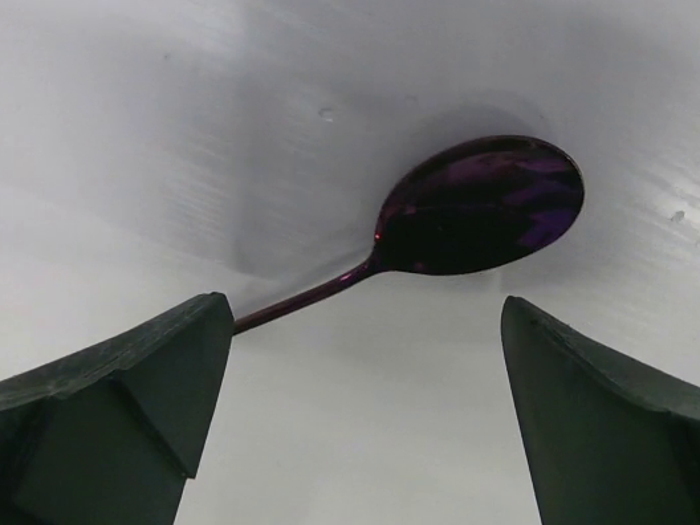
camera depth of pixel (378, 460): 22.7 cm
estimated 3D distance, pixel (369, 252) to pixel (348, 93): 4.8 cm
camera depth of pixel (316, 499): 25.6 cm
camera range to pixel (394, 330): 17.4 cm
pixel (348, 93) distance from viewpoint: 12.4 cm
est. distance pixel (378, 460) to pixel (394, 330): 8.2 cm
